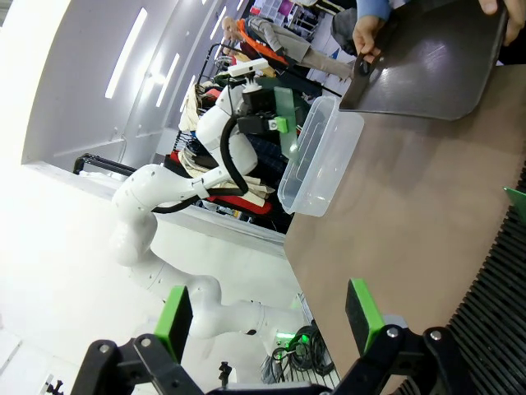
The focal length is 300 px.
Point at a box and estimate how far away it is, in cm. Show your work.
Pixel: (323, 155)
Opposite edges: (298, 212), (339, 111)
Span in pixels = sqrt((339 - 298)^2 + (212 - 111)^2) = 109 px
True span ≈ 27.3 cm
Distance = focal length * true span / span in pixels = 300 * 27.3 / 109 = 75.1 cm
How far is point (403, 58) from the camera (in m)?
0.514
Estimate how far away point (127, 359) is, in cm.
9.1
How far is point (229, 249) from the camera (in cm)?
203.0
